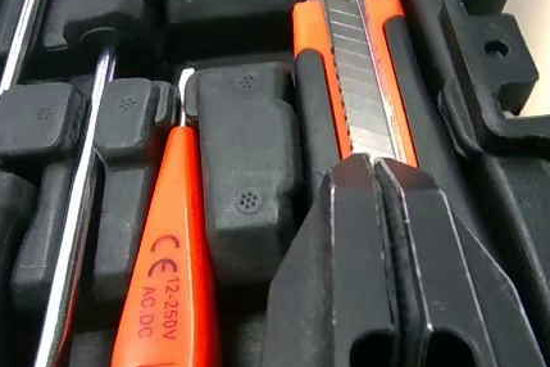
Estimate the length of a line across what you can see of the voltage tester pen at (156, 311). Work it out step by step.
Physical size ≈ 1.7 cm
Edges: (123, 308), (218, 318)
Apparent size = √((218 - 123)² + (318 - 308)²) = 96 px
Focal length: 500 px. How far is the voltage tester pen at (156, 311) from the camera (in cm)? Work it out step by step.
Depth = focal length · physical size / apparent size = 500 · 1.7 / 96 = 8.9 cm
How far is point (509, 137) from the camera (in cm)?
9.9
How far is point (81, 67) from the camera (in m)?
0.13
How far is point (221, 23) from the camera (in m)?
0.14
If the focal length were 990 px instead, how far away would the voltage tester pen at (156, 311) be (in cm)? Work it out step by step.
Depth = focal length · physical size / apparent size = 990 · 1.7 / 96 = 17.5 cm
